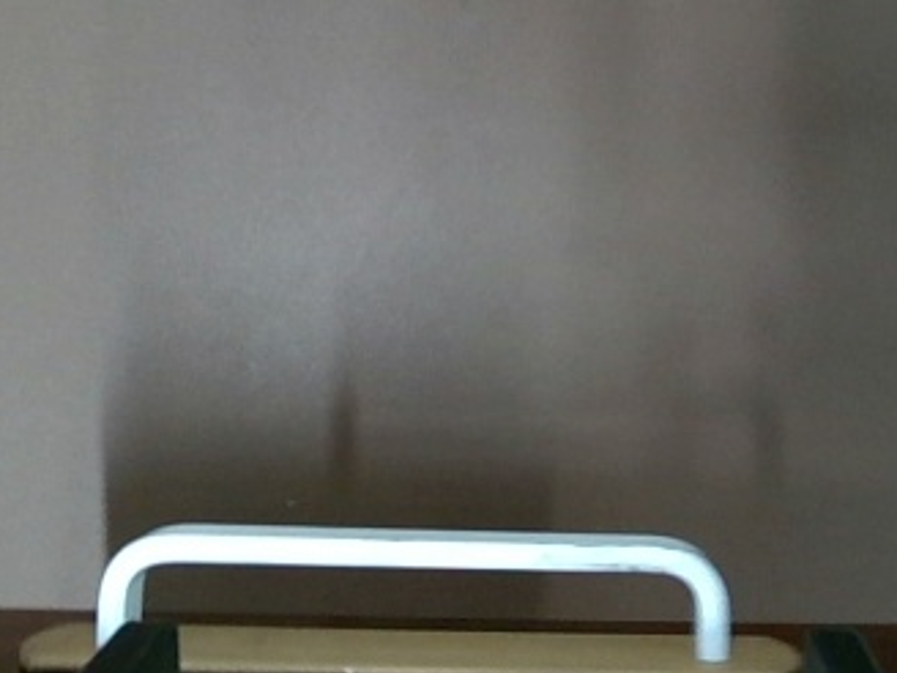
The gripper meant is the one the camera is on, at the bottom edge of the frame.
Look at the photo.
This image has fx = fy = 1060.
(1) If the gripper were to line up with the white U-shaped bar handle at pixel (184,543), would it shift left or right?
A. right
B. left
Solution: B.
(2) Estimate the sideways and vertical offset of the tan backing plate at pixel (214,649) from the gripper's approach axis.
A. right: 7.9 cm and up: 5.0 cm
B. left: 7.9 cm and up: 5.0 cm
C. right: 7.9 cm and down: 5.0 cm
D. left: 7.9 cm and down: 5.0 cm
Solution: D.
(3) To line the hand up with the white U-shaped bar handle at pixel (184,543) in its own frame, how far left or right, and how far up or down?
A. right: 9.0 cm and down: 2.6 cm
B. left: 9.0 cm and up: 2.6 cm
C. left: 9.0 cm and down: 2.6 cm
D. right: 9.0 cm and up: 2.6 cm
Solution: C.
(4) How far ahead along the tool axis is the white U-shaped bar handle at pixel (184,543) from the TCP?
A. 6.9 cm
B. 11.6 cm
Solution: B.
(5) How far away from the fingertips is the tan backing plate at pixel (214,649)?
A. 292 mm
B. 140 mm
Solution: B.
